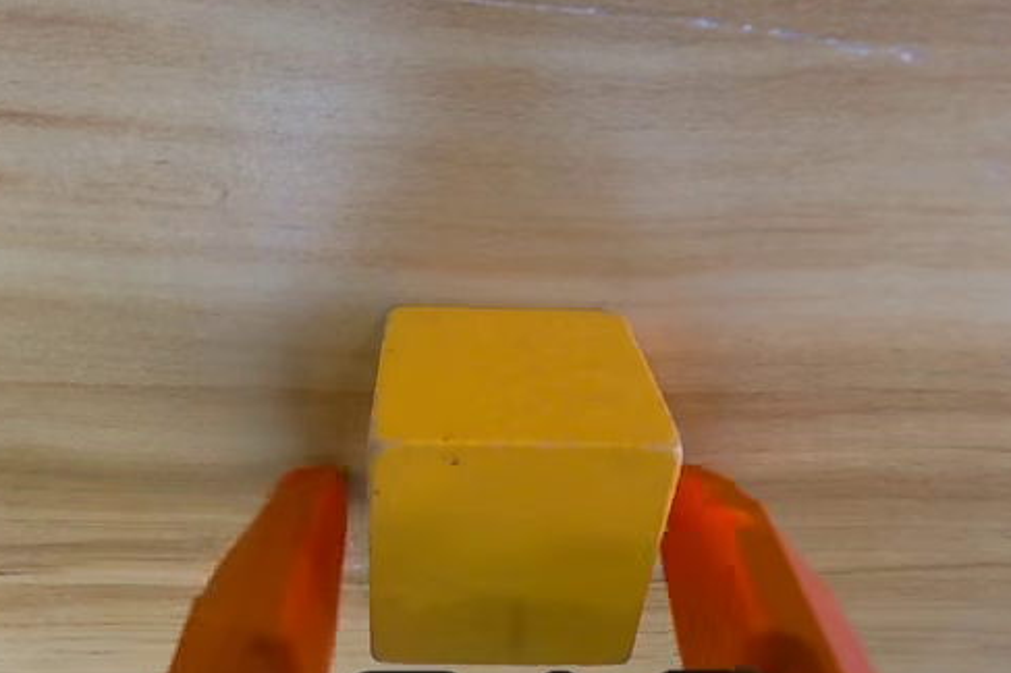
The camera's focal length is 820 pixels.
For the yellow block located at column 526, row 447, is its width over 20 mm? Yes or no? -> Yes.
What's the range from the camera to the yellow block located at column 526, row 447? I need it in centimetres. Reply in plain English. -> From where the picture was taken, the yellow block located at column 526, row 447 is about 10.0 cm away.
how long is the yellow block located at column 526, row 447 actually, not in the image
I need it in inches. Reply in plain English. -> Along its longest axis, the yellow block located at column 526, row 447 measures 2.1 in.
